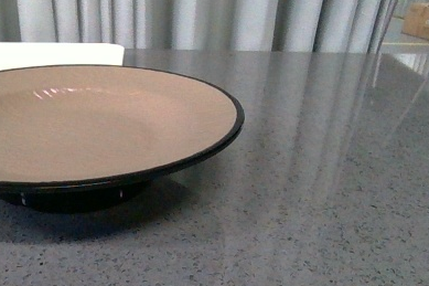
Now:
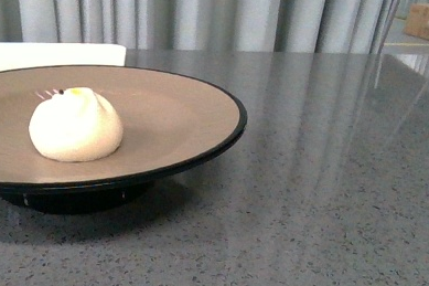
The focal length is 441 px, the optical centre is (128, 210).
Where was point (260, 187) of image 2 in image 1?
[258, 186]
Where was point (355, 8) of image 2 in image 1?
[353, 7]
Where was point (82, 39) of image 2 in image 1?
[80, 38]
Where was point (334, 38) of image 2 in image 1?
[332, 37]
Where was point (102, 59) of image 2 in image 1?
[100, 58]
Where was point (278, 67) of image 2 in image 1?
[276, 67]
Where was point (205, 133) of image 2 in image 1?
[202, 132]
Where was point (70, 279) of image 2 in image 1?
[67, 278]
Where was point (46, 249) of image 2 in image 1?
[44, 248]
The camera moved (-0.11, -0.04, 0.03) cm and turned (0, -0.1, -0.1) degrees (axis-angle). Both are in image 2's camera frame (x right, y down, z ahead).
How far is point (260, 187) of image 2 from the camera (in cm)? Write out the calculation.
Match in image 1: (258, 186)
Lens distortion: small
Without the rotation = (258, 186) rotated by (0, 0.1, 0.1) degrees = (259, 186)
Disparity in x = 259 - 260 = -1 px, too small to triangulate
Depth by eye ≈ 29.7 cm
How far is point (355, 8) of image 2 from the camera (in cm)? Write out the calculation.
Match in image 1: (353, 7)
Lens distortion: small
Without the rotation = (353, 7) rotated by (0, 0.1, 0.1) degrees = (354, 7)
Disparity in x = 354 - 355 = -1 px, too small to triangulate
Depth by eye ≈ 64.1 cm
